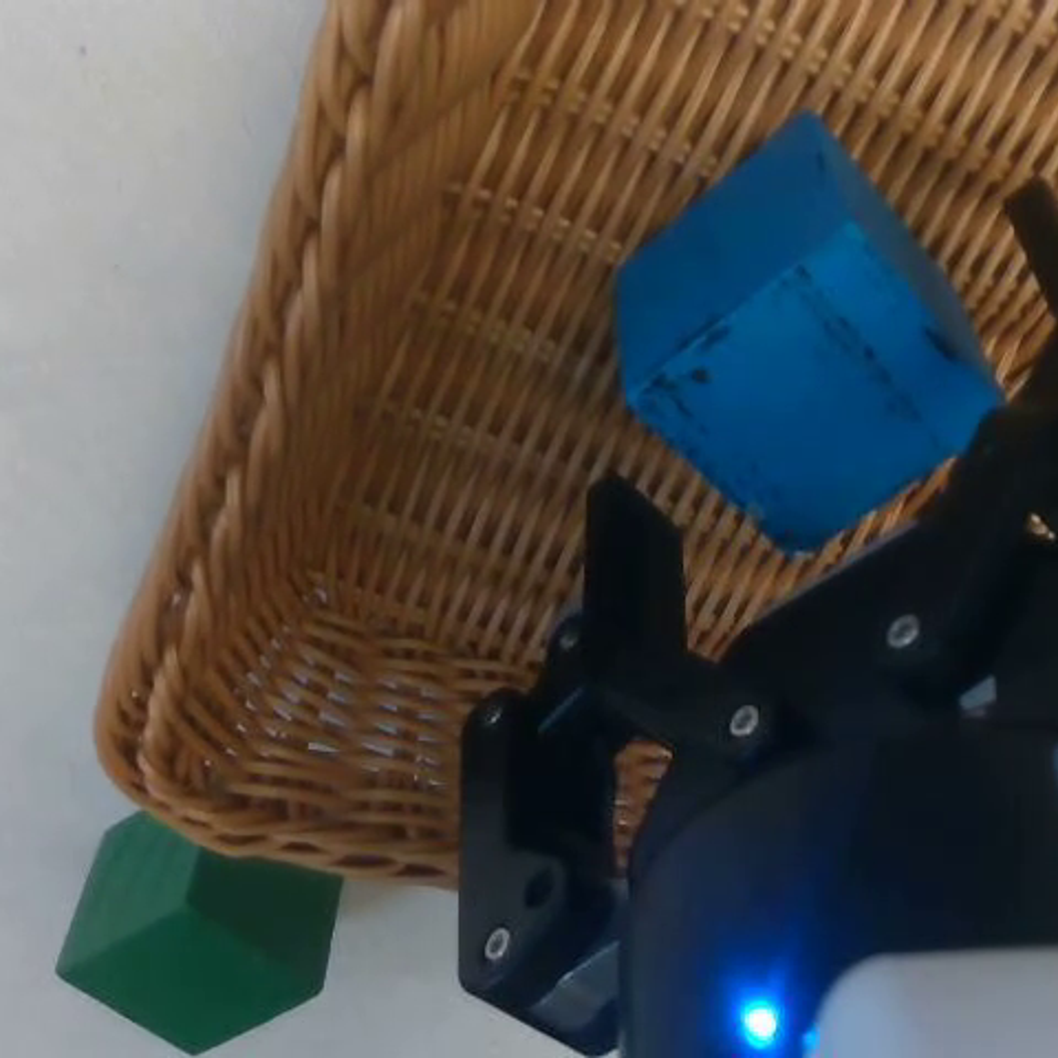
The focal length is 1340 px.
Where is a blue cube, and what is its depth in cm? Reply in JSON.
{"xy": [801, 351], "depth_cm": 22.3}
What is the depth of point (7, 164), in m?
0.269
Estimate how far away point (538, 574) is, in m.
0.316
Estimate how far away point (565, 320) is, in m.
0.279
